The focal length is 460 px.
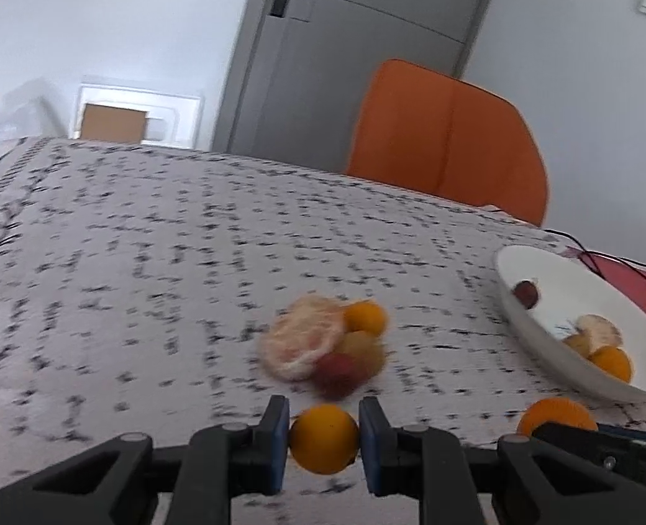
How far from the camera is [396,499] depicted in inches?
7.32

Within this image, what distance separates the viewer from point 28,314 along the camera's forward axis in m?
0.21

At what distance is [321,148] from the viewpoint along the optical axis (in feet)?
5.81

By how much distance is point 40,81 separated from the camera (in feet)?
4.48

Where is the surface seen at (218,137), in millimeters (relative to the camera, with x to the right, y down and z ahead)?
(-386, -469, 1656)

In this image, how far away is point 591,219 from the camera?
3.557ft

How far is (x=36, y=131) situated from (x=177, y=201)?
1.28 m

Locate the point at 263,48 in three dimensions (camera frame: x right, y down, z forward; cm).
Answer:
(-21.1, -76.8, 152.0)

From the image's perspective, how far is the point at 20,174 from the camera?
0.34 metres

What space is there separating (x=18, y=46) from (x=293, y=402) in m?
1.74

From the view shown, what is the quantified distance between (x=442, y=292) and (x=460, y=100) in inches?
24.89

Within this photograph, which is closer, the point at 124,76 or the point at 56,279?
the point at 56,279

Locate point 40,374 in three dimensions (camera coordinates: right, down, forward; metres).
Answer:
(-0.131, 0.050, 0.181)

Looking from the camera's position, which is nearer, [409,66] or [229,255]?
[229,255]

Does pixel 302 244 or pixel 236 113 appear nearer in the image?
pixel 302 244

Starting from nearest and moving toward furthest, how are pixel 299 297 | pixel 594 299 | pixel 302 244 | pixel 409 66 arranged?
pixel 299 297
pixel 302 244
pixel 594 299
pixel 409 66

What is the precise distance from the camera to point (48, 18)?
1.26 m

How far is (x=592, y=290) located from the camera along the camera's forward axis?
1.359 feet

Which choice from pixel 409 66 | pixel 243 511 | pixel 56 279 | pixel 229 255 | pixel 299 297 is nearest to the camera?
pixel 243 511

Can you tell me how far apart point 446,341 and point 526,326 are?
2.39 inches

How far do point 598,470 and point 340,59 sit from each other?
1725mm

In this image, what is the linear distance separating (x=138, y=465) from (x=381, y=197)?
463mm

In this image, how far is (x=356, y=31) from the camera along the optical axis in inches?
61.30
